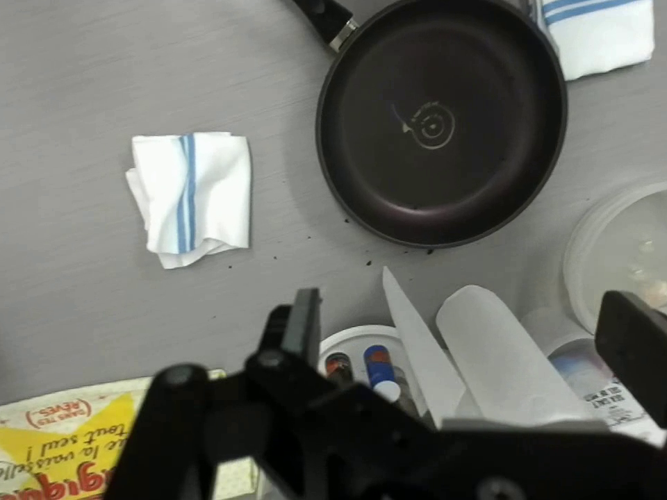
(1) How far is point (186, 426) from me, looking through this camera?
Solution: Roughly 9.3 cm from the viewpoint.
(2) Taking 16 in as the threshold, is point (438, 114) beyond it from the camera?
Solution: yes
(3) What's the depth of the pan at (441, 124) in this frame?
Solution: Close to 65.0 cm.
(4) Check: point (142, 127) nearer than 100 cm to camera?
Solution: yes
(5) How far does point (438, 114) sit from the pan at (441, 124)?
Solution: Estimated: 1.3 cm.
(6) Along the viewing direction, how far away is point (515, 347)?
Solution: Around 53.2 cm.
